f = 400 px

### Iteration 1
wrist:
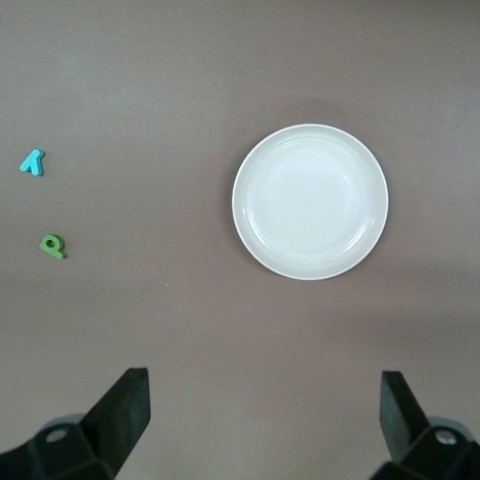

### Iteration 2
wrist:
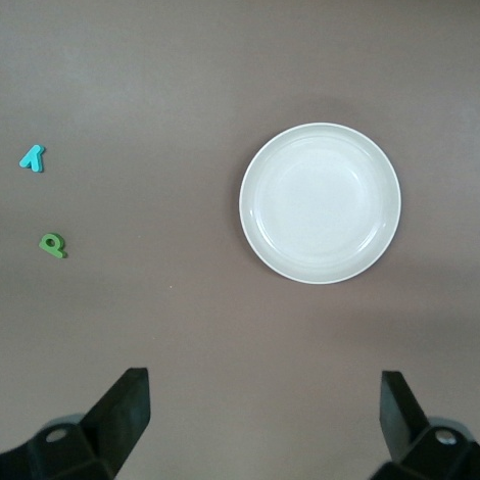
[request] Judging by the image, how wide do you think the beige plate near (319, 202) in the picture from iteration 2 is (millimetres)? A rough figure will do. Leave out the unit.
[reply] 201
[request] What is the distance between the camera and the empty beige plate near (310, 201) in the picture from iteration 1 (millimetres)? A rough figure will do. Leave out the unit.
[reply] 520
